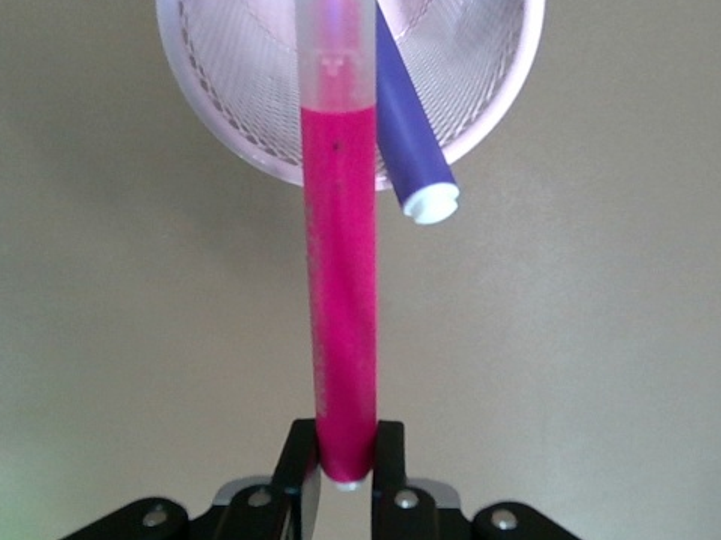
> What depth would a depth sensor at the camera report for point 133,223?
27.3 centimeters
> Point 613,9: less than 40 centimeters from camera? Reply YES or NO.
YES
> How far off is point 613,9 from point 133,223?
23.1 centimeters
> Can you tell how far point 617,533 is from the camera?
53.5 centimeters
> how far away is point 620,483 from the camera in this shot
48.0 centimeters
